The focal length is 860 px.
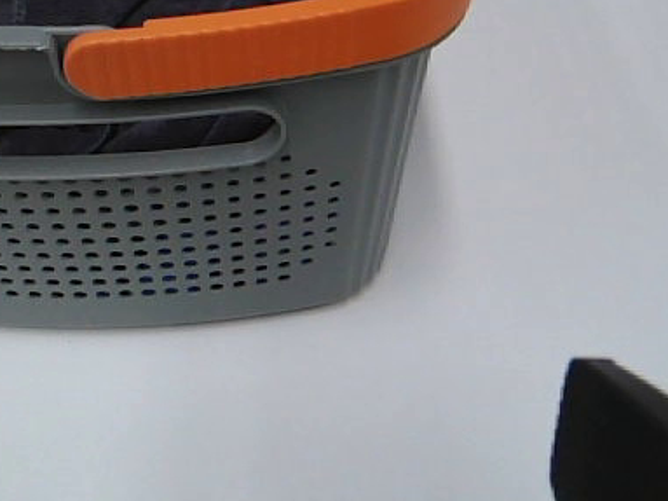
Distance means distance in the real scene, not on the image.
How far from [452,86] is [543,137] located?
6.3cm

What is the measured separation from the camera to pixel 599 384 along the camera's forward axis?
0.372ft

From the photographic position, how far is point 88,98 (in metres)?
0.275

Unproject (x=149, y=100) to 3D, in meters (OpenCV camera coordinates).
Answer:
(-0.061, -0.050, 0.279)

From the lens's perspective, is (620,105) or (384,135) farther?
(620,105)

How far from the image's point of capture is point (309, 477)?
0.376 meters

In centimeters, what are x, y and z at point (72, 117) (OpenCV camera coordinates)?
(-8.7, -4.4, 27.8)

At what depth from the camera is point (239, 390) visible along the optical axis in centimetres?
39.8

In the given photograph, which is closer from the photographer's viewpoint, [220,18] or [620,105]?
[220,18]

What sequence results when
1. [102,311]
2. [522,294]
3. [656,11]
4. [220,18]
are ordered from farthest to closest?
[656,11]
[522,294]
[102,311]
[220,18]

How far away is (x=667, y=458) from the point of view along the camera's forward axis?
0.100m

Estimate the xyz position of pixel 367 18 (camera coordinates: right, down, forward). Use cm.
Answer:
(1.0, -7.3, 26.9)

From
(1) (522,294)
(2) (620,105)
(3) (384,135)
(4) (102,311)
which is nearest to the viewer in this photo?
(3) (384,135)

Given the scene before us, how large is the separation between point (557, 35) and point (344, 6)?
1.103ft

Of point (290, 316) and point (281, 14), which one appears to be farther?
point (290, 316)

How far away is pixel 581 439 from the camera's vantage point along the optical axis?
11.9cm

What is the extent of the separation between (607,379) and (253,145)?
0.216 meters

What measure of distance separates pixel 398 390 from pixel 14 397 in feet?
0.577

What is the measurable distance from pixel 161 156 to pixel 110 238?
0.057 metres

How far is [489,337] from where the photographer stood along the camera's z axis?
1.388 ft

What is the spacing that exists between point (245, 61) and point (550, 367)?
22.5 centimetres

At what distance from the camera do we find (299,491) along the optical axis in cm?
37.2

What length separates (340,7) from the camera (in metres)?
0.265
